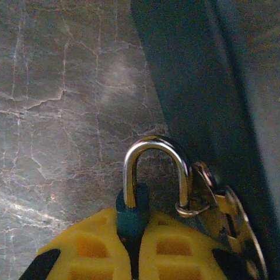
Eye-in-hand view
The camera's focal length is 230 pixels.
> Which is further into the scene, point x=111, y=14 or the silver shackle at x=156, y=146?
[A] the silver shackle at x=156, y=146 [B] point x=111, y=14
[B]
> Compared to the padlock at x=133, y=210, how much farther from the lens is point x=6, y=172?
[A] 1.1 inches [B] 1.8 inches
[A]
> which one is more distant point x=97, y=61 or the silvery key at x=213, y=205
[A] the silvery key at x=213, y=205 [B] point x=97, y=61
[B]
